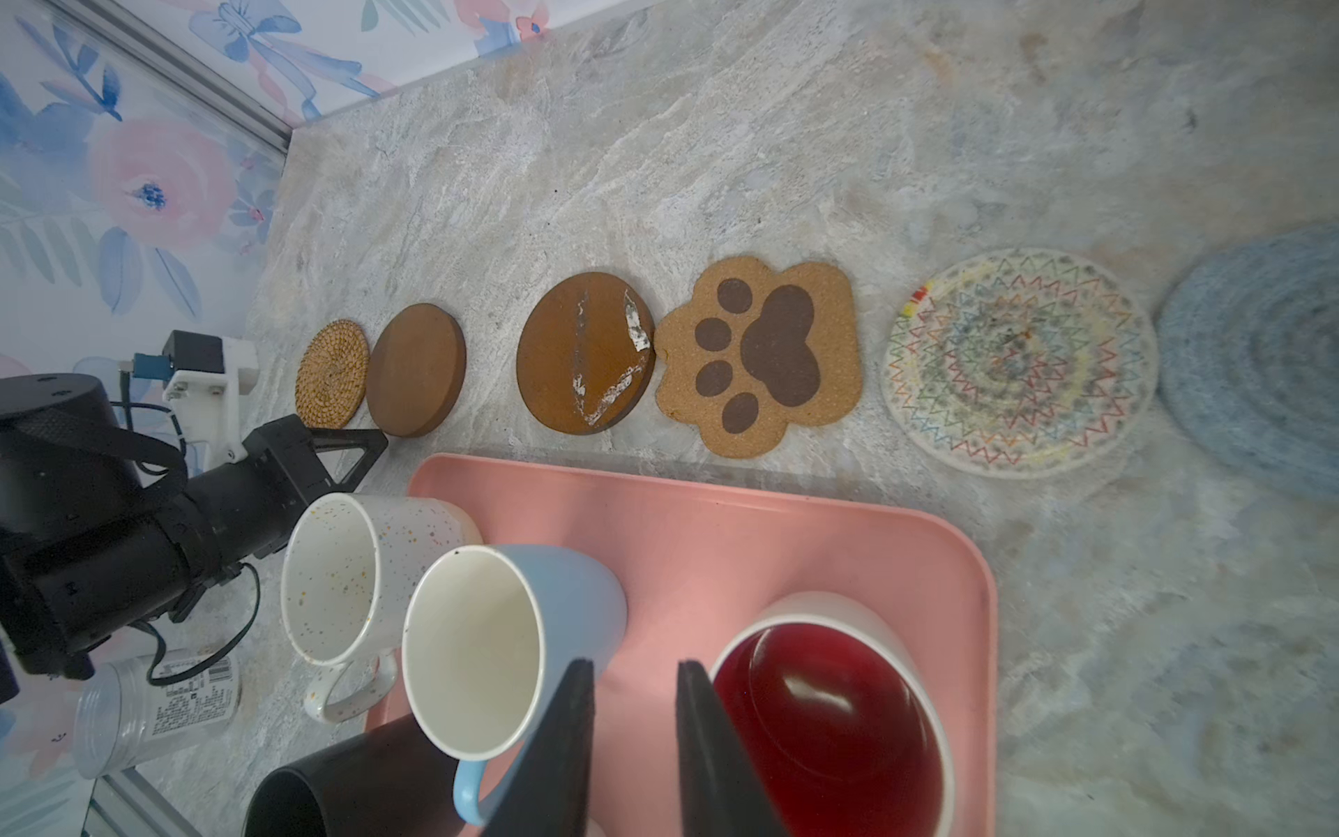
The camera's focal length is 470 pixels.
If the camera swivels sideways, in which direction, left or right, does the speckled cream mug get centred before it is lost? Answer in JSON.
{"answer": "left"}
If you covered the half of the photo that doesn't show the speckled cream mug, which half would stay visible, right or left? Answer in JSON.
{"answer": "left"}
